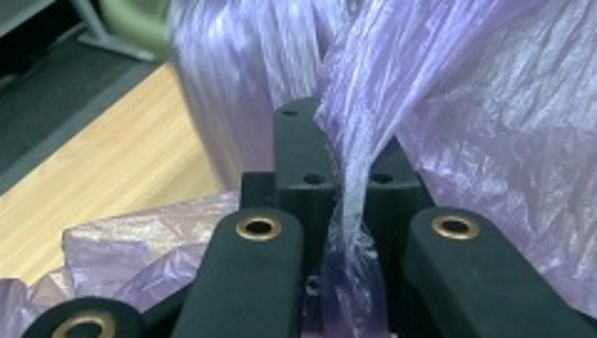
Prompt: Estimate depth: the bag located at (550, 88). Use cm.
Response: Around 13 cm.

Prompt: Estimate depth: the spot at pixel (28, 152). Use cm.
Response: Around 165 cm.

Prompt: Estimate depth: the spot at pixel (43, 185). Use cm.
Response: Around 45 cm.

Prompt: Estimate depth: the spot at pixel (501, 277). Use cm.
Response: Around 7 cm.

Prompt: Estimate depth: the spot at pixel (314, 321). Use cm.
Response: Around 9 cm.

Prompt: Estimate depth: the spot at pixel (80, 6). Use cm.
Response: Around 193 cm.

